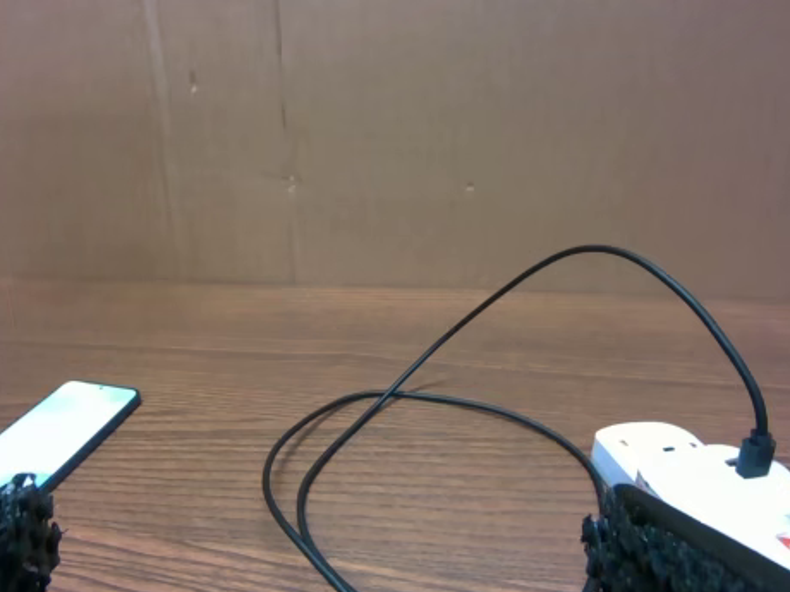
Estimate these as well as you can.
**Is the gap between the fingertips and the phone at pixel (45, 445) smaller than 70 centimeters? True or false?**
true

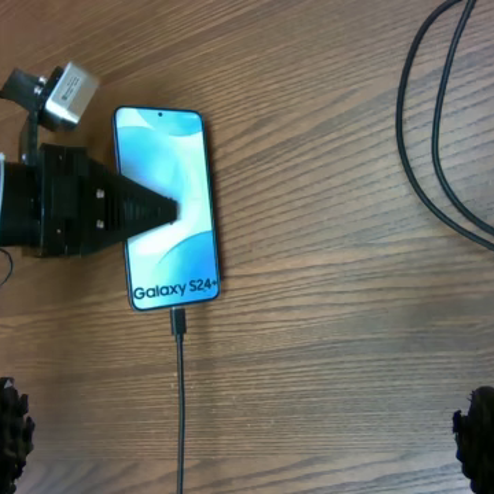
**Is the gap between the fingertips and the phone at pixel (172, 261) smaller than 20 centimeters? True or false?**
false

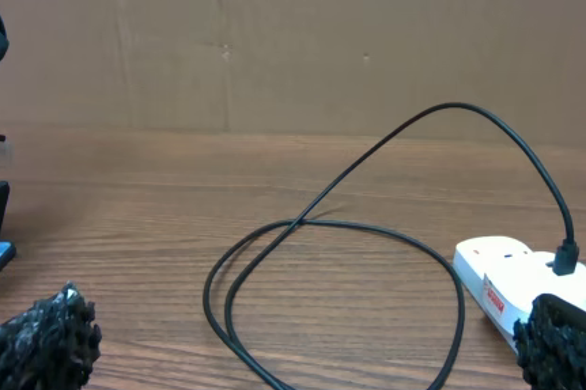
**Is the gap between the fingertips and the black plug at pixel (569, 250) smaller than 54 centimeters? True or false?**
true

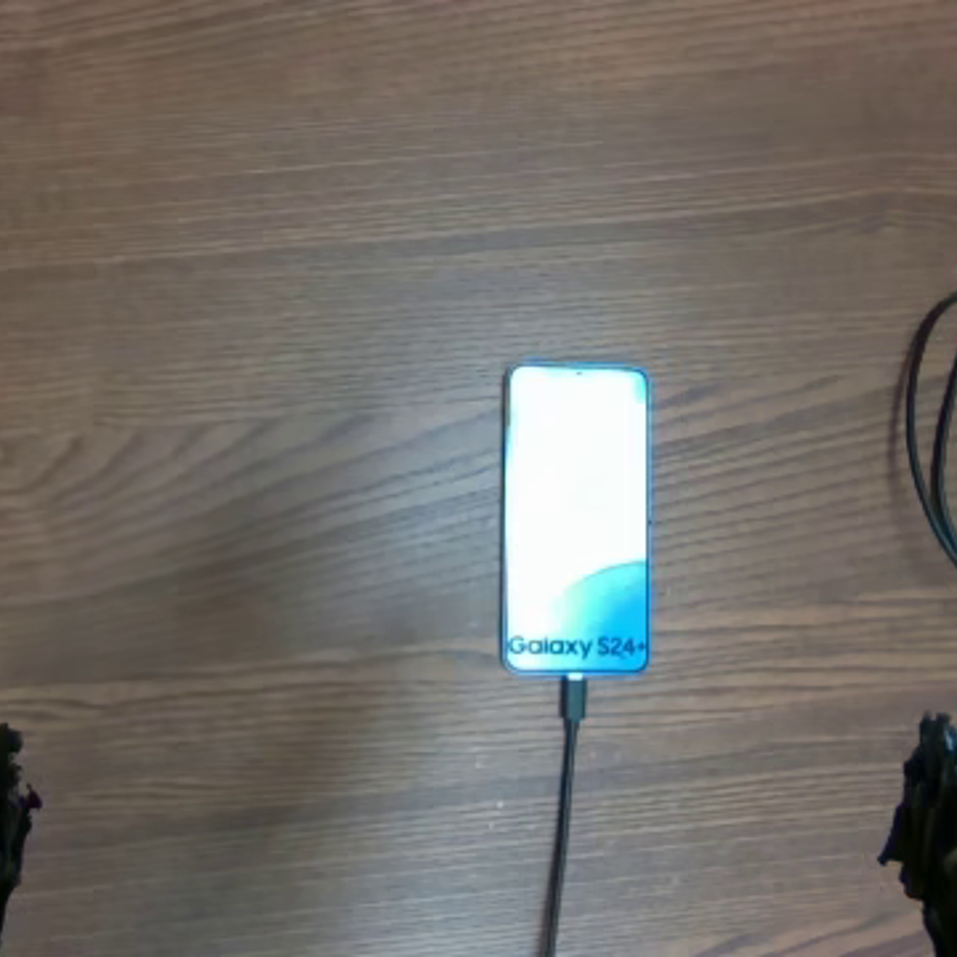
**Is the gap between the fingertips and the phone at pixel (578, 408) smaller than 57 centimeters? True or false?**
true

